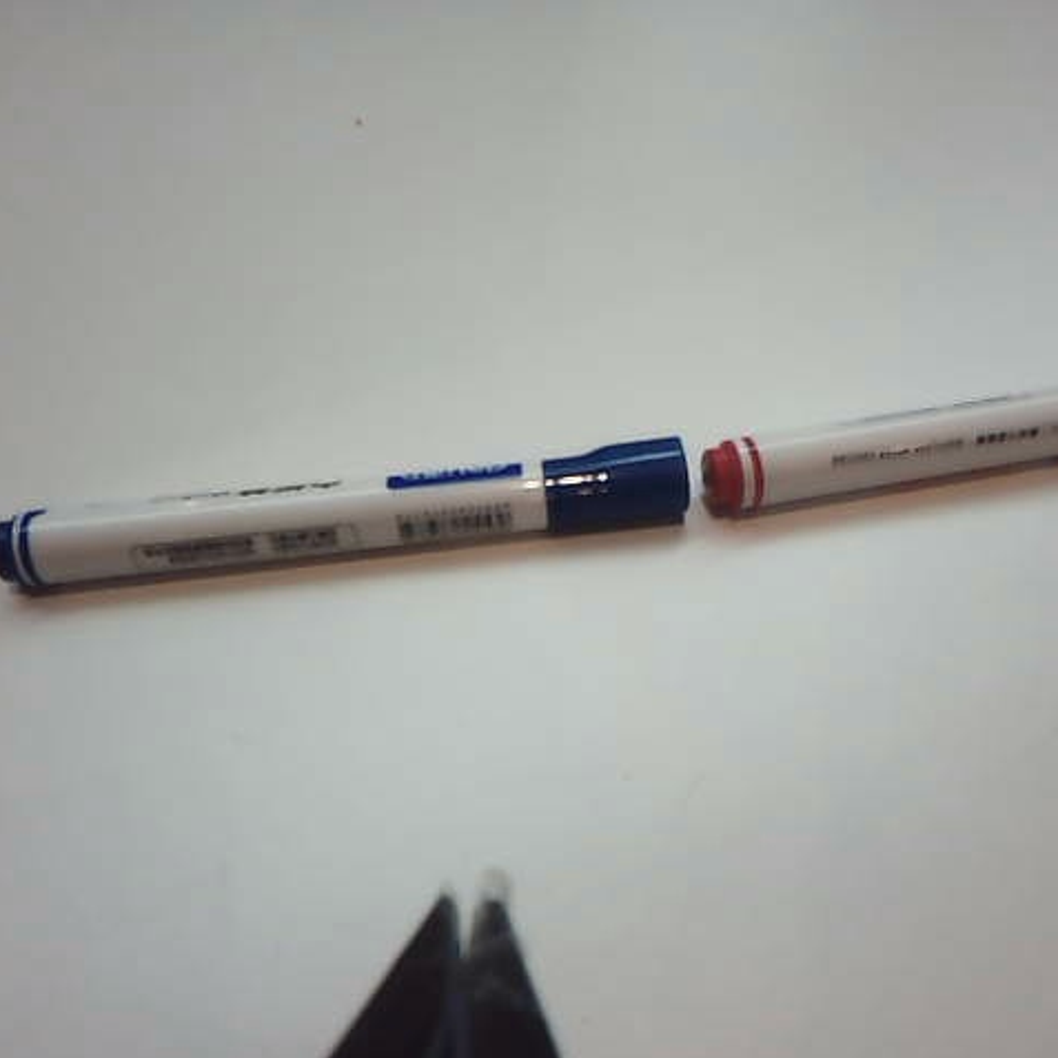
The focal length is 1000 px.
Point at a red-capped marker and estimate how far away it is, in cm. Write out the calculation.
Position in the image: (759, 471)
Endpoints: (975, 400), (987, 466)
Size in the image = sqrt((987 - 975)^2 + (466 - 400)^2) = 67 px
Physical size: about 1.5 cm
Depth = focal length * physical size / size in the image = 1000 * 1.5 / 67 = 22.4 cm
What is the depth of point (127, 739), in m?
0.19
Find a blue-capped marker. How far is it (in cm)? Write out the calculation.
Position in the image: (617, 486)
Endpoints: (334, 479), (343, 552)
Size in the image = sqrt((343 - 334)^2 + (552 - 479)^2) = 74 px
Physical size: about 1.5 cm
Depth = focal length * physical size / size in the image = 1000 * 1.5 / 74 = 20.3 cm
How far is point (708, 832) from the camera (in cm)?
17.2
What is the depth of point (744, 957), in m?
0.16
